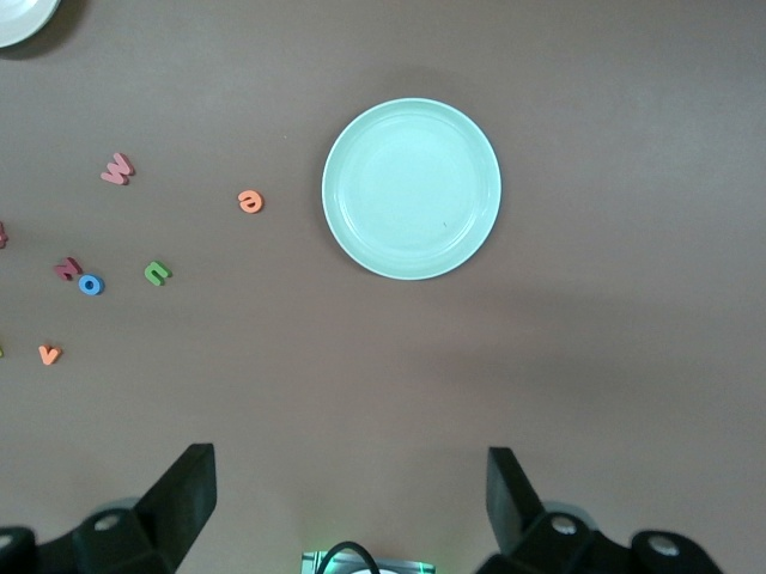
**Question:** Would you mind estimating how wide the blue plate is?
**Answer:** I'd say 19.9 cm.

